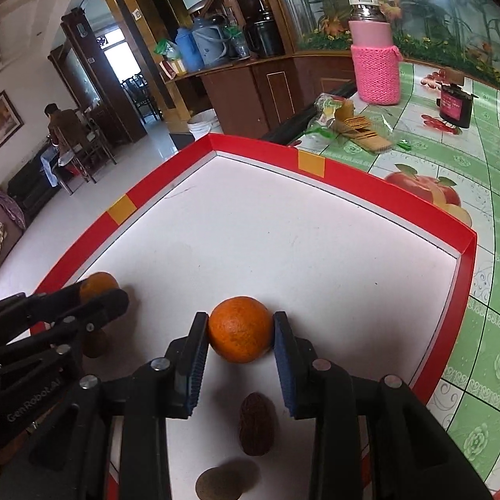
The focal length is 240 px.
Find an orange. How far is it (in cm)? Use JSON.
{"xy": [240, 323], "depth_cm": 10.3}
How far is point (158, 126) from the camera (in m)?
3.049
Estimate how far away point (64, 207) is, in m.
2.451
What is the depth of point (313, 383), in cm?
7.1
